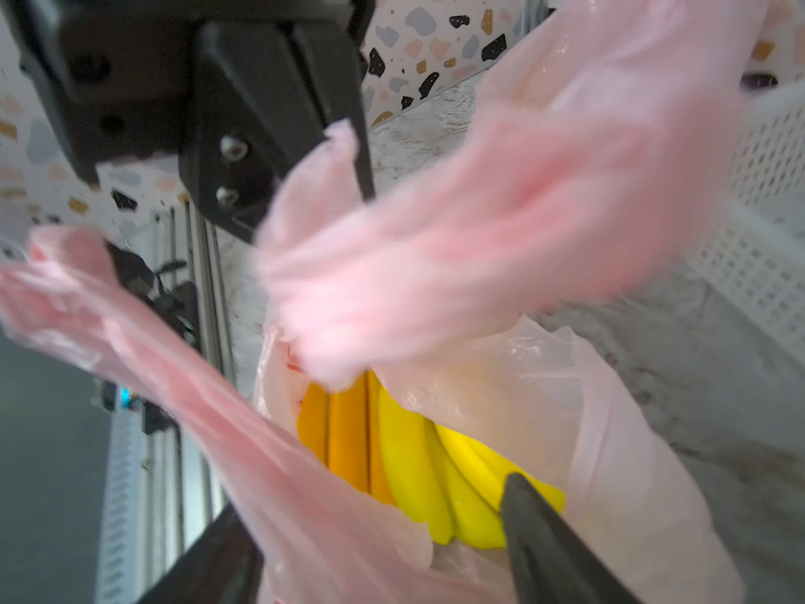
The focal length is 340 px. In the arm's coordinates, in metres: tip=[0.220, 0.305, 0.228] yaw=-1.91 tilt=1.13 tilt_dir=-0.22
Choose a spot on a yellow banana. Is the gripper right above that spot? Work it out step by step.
Yellow banana: pixel (477, 525)
Where the gripper would land: (445, 537)
Error right in the picture ~ 0.019 m
Error up in the picture ~ 0.004 m
Picture right, in the arm's axes = (cos(yaw), sin(yaw)) = (cos(-1.91), sin(-1.91)) = (-0.333, -0.943)
Picture up, in the arm's axes = (-sin(yaw), cos(yaw)) = (0.943, -0.333)
Move = error right * picture right + error up * picture up = 0.019 * (-0.333, -0.943) + 0.004 * (0.943, -0.333) = (-0.003, -0.019) m
Target = tip + move = (0.220, 0.305) + (-0.003, -0.019) = (0.217, 0.286) m
Length of the move = sqrt((-0.003)**2 + (-0.019)**2) = 0.019 m
Lined up (within 0.02 m)? 0.019 < 0.02, so yes
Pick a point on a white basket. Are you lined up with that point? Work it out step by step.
White basket: pixel (789, 256)
Where the gripper would land: (445, 537)
Error right in the picture ~ 0.226 m
Error up in the picture ~ 0.131 m
Picture right, in the arm's axes = (cos(yaw), sin(yaw)) = (cos(-1.91), sin(-1.91)) = (-0.333, -0.943)
Picture up, in the arm's axes = (-sin(yaw), cos(yaw)) = (0.943, -0.333)
Move = error right * picture right + error up * picture up = 0.226 * (-0.333, -0.943) + 0.131 * (0.943, -0.333) = (0.048, -0.257) m
Target = tip + move = (0.220, 0.305) + (0.048, -0.257) = (0.268, 0.048) m
Length of the move = sqrt(0.048**2 + (-0.257)**2) = 0.261 m
Lined up (within 0.02 m)? 0.261 >= 0.02, so no
